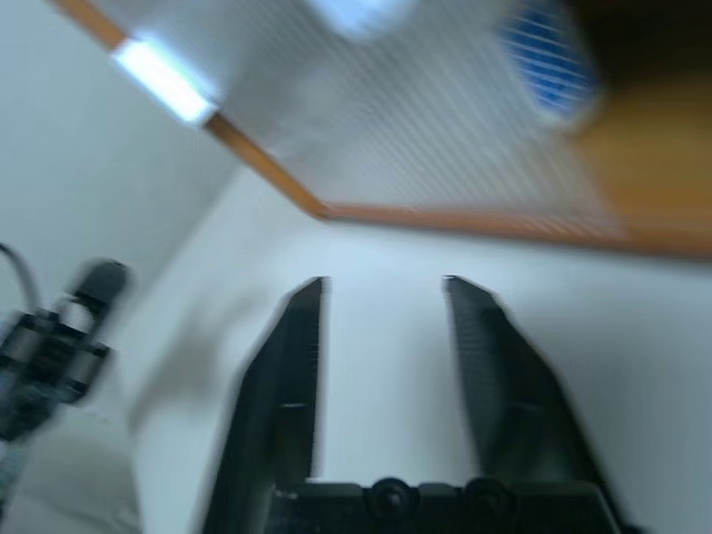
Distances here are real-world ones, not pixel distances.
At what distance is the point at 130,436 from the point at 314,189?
0.920 ft

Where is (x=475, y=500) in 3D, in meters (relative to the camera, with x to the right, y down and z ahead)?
(0.018, 0.033, 0.060)

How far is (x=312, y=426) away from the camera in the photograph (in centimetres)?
7.3

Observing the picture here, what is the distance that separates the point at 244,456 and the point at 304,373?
0.70 inches

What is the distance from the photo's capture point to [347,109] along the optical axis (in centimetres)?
21.0

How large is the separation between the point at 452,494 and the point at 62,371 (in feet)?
0.929

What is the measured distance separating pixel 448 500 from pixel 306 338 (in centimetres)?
3.8

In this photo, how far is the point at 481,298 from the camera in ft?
0.316

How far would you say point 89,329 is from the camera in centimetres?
28.1

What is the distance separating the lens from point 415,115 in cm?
18.8

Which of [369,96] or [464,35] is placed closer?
[464,35]

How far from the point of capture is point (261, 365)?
79 millimetres

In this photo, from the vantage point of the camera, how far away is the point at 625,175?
16.5 centimetres

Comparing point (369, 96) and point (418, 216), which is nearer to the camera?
point (369, 96)

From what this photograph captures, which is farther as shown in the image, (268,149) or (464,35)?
(268,149)

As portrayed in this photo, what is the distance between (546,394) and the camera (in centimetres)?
7.3

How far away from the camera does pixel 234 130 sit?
11.68 inches

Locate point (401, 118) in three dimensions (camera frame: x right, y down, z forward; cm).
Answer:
(2.4, -6.5, 19.5)

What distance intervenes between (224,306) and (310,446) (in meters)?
0.356

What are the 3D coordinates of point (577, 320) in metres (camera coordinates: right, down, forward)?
(0.094, 0.023, 0.177)

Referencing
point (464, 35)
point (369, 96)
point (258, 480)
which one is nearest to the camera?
point (258, 480)

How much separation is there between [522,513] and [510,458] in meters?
0.017

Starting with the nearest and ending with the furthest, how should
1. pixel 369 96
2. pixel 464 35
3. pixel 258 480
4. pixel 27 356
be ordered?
pixel 258 480
pixel 464 35
pixel 369 96
pixel 27 356
